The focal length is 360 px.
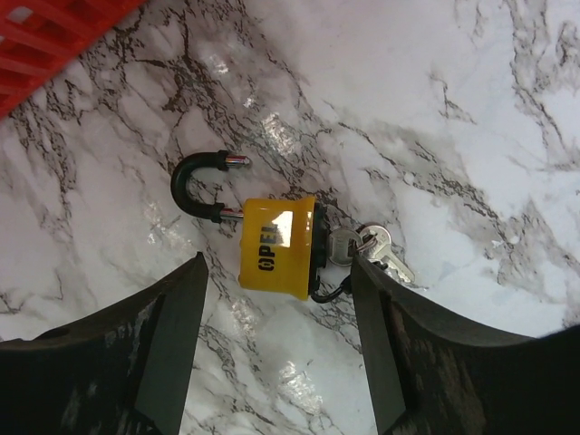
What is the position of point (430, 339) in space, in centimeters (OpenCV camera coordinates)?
(2.6, 2.2, 6.6)

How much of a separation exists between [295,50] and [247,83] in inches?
1.15

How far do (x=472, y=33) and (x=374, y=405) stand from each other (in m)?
0.176

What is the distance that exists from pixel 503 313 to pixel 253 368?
0.143 meters

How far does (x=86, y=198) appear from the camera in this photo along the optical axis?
0.624 ft

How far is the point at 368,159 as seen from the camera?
0.606ft

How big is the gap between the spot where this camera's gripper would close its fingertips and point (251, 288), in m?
0.028

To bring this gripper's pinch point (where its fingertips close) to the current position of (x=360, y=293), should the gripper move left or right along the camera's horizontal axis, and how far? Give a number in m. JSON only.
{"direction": "right", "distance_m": 0.031}

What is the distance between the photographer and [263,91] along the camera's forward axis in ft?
0.594

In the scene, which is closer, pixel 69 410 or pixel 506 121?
pixel 69 410

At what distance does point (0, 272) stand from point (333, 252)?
186mm

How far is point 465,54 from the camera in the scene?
0.177 m

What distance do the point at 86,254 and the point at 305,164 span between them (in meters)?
0.130

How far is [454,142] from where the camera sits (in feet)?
0.600

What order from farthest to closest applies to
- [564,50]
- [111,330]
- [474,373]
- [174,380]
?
1. [564,50]
2. [174,380]
3. [111,330]
4. [474,373]

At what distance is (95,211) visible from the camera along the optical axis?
19.1 centimetres

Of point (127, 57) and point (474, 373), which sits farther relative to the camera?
point (127, 57)

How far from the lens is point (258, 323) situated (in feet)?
0.651

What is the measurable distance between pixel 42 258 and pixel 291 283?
0.468 ft

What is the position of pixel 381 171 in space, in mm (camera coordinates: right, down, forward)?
(47, -25, 186)

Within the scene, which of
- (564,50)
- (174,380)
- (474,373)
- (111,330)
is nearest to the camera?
(474,373)

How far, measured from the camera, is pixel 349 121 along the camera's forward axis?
0.598 ft

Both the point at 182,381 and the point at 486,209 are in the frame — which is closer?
the point at 182,381

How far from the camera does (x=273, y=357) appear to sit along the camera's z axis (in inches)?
7.93

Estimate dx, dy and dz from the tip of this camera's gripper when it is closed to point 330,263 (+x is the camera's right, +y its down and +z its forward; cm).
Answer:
(2.6, 0.4, 4.3)

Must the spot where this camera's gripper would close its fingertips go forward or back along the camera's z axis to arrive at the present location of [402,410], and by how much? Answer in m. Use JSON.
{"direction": "back", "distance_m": 0.068}

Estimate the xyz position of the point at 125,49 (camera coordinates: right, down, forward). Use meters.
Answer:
(-0.085, -0.086, 0.179)
